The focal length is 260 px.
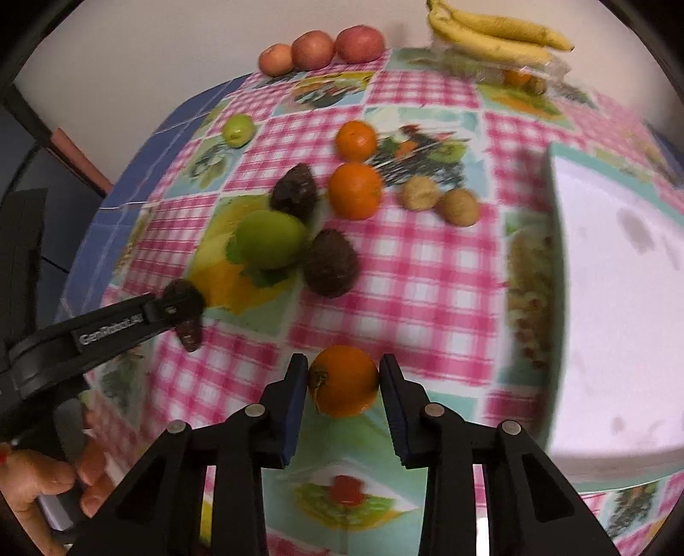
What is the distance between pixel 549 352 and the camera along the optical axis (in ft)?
0.382

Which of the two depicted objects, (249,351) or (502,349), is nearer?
(502,349)

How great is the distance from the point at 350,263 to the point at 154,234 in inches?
10.24

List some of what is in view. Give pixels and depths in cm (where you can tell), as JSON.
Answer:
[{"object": "orange", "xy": [344, 380], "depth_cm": 11.0}, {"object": "empty-looking white tray", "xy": [619, 299]}]

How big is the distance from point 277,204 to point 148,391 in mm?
192

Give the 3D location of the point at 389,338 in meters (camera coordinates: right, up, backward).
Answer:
(0.028, -0.026, -0.147)

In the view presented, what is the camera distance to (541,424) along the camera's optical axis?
0.103m

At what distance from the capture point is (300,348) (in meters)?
0.157

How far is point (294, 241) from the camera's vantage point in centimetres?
15.5

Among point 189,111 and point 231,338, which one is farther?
point 189,111

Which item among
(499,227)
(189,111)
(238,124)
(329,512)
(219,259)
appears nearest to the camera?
(329,512)

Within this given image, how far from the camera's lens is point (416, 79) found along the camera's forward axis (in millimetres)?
236

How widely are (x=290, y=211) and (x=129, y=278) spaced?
231 millimetres

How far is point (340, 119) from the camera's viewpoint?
0.231m

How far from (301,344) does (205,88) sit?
2.330 feet

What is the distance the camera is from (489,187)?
164mm

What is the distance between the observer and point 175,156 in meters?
0.322

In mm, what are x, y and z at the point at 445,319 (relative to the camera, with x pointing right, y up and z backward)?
(60, -15, -142)
